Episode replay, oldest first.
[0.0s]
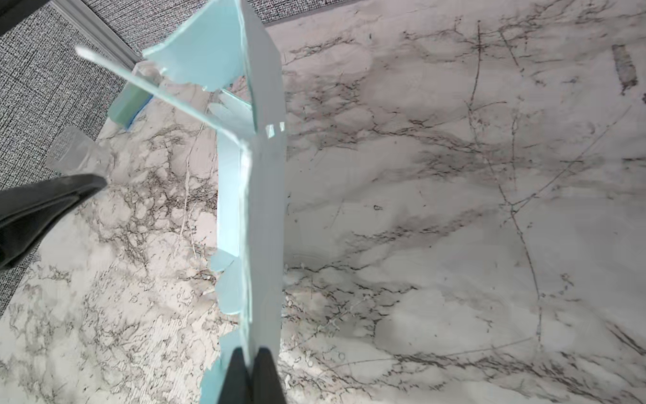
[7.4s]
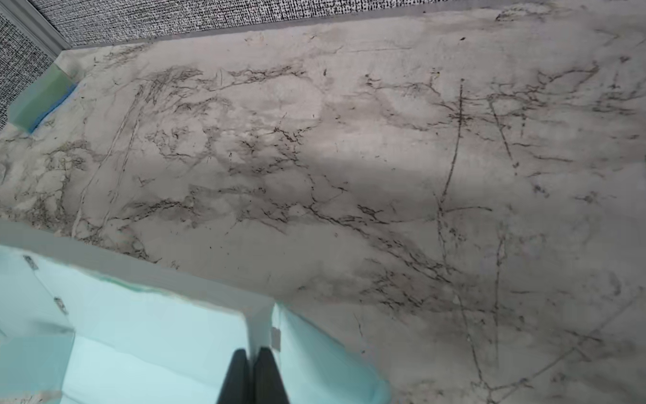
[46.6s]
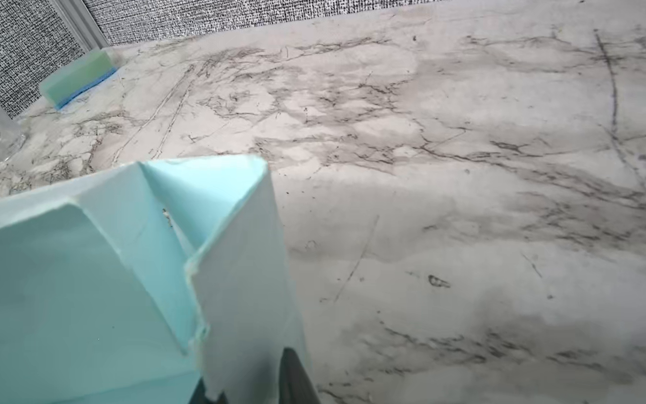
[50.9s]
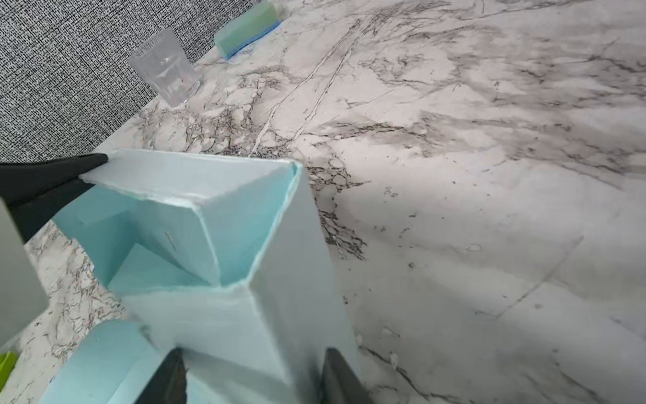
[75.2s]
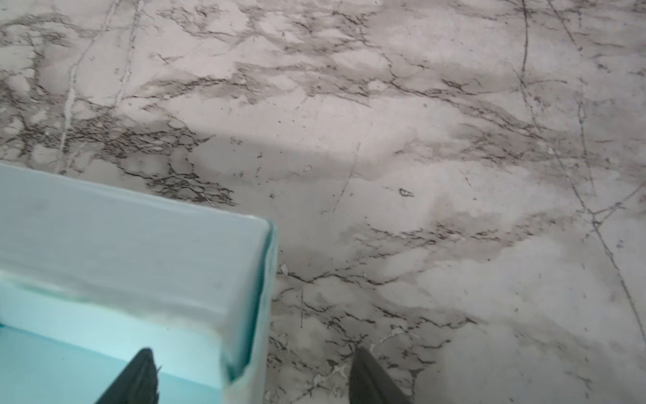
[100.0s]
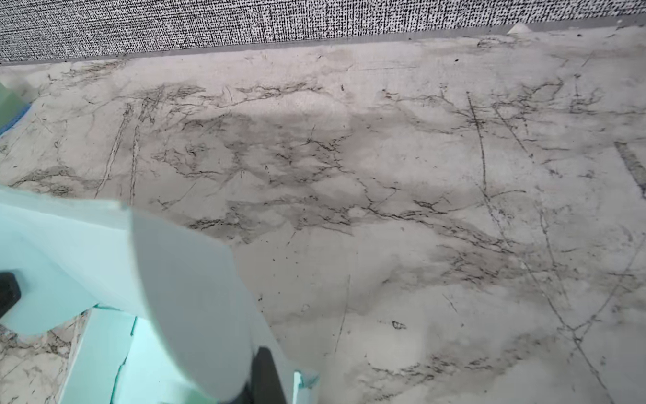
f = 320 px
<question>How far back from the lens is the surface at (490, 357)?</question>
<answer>23.4 centimeters.</answer>
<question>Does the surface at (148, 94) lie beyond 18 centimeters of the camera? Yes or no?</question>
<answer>Yes.</answer>
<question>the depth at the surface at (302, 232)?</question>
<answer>27.6 centimeters.</answer>
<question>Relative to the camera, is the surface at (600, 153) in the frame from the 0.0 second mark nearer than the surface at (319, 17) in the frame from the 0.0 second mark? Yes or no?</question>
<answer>Yes.</answer>
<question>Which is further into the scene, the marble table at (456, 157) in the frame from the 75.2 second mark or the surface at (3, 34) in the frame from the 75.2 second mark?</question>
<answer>The surface at (3, 34) in the frame from the 75.2 second mark.</answer>
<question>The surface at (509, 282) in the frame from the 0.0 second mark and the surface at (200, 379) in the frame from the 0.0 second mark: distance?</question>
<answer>28.6 centimeters.</answer>
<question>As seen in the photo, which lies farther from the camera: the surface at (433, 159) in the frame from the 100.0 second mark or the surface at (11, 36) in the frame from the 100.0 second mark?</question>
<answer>The surface at (11, 36) in the frame from the 100.0 second mark.</answer>
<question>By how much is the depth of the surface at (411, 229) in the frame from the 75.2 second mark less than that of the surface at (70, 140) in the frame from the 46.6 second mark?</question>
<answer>12.8 centimeters.</answer>
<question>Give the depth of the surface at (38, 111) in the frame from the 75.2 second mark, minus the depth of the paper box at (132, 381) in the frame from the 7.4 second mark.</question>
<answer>6.9 centimeters.</answer>
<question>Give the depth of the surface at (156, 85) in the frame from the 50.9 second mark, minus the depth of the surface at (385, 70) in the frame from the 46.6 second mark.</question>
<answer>16.6 centimeters.</answer>
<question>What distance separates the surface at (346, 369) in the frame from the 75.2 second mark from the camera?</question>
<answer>18.2 centimeters.</answer>
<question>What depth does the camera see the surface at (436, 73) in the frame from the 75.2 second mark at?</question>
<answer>26.0 centimeters.</answer>
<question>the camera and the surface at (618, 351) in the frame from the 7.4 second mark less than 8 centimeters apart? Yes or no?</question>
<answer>No.</answer>
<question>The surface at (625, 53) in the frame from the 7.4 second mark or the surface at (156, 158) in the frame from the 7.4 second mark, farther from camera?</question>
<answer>The surface at (156, 158) in the frame from the 7.4 second mark.</answer>
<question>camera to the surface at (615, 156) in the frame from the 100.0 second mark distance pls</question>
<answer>29.2 centimeters.</answer>
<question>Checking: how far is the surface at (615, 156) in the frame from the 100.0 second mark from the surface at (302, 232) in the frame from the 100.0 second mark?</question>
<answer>24.0 centimeters.</answer>
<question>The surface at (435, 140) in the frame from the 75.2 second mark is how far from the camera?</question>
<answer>23.8 centimeters.</answer>
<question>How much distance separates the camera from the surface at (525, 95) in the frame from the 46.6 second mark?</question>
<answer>23.0 centimeters.</answer>
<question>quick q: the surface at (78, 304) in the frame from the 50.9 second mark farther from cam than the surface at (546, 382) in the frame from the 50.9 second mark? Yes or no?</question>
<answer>Yes.</answer>
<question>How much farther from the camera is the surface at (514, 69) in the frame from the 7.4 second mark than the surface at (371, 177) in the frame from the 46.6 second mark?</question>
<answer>4.8 centimeters.</answer>
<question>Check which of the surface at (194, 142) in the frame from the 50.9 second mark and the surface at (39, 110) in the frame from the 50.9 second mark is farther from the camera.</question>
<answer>The surface at (39, 110) in the frame from the 50.9 second mark.</answer>
